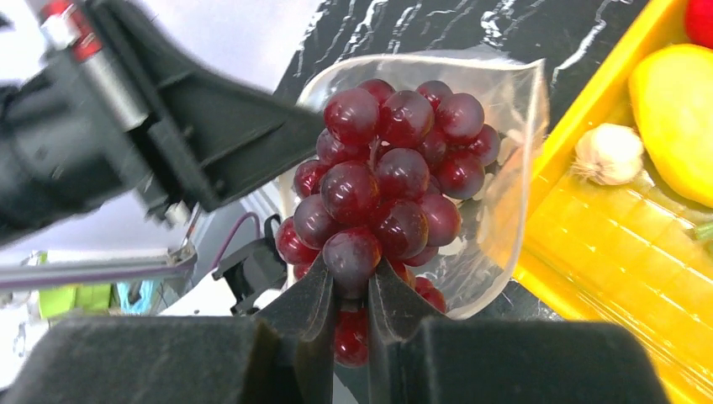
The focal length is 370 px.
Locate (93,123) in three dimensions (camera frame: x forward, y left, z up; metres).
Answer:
(0.143, 0.104, 0.033)

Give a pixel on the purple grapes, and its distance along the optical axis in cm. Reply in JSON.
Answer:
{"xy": [387, 181], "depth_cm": 12.7}

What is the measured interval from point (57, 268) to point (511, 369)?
68.9 centimetres

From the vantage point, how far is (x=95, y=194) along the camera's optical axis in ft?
0.545

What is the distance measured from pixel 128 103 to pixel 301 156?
0.269ft

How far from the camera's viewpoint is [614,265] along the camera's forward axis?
29.6 centimetres

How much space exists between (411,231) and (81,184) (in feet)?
0.480

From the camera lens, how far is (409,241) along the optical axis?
118 millimetres

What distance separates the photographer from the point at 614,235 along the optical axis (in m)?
0.297

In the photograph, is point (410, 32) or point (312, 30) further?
point (312, 30)

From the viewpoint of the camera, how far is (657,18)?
0.792 feet

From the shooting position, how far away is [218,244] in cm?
64.3

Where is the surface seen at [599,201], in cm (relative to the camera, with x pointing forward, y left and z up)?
(30.4, -20.4, 0.4)

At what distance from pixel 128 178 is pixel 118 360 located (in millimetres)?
145

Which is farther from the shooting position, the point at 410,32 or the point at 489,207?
the point at 410,32

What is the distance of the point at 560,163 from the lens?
297 mm

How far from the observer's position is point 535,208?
12.92 inches

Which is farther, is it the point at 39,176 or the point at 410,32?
the point at 410,32
